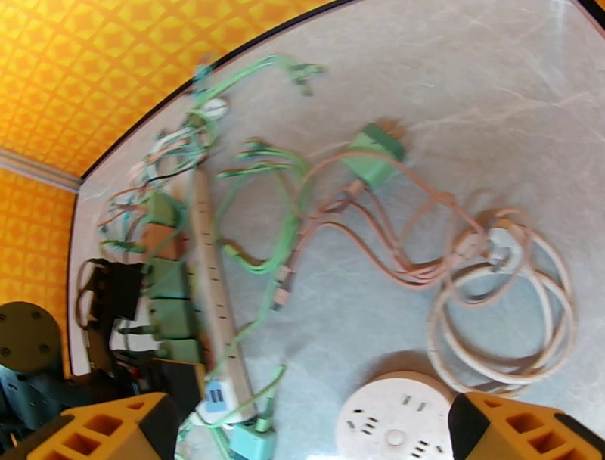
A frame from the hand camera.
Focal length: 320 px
| end effector move to the round socket disc @ (x=393, y=424) (L/R, U/D, F/B) | Right by 5.9 cm, down by 13.1 cm, forward by 6.6 cm. |
| L/R of the power strip @ (x=215, y=303) w.r.t. gripper | Left. |
| the power strip @ (x=215, y=303) forward distance from tips along the gripper's axis | 20.0 cm. |
